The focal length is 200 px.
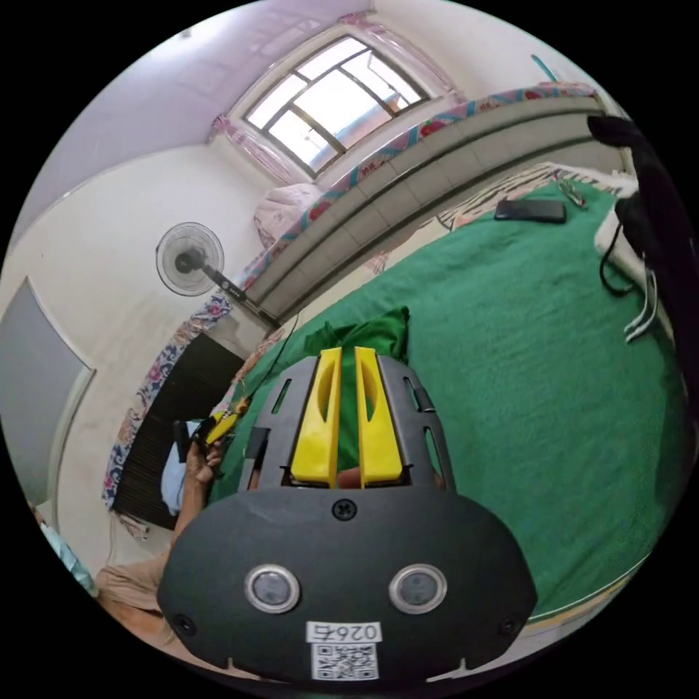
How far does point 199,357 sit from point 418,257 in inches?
60.57

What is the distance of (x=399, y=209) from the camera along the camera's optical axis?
3.605 ft

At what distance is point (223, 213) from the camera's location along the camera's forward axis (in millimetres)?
1912

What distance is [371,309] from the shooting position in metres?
0.57

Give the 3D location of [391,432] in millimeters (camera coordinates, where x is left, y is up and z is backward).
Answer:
(-15, -30, -72)

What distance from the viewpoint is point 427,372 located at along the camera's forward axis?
1.071 feet

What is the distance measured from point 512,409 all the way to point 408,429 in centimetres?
22.5

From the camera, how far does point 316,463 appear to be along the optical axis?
62 mm

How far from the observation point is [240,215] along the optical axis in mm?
2100

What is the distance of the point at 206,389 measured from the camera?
4.092 ft

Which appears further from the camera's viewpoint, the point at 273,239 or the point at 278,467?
the point at 273,239

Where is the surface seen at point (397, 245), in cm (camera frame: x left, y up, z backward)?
(-18.3, 42.8, -74.0)

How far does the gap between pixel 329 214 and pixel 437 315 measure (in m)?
1.19

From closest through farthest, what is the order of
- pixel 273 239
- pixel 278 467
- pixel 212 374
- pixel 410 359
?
pixel 278 467
pixel 410 359
pixel 212 374
pixel 273 239

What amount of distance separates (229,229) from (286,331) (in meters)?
1.96

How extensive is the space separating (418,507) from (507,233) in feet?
1.82

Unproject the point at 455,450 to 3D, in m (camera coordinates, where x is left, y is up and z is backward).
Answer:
(-0.132, -0.125, -0.225)

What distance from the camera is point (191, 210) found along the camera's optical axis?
157.9cm

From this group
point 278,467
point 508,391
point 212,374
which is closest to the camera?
point 278,467

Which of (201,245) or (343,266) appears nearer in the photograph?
(201,245)

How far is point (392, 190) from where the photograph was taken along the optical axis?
1014mm

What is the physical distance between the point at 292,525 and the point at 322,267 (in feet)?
5.26

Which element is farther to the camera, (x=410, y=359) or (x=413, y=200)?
(x=413, y=200)
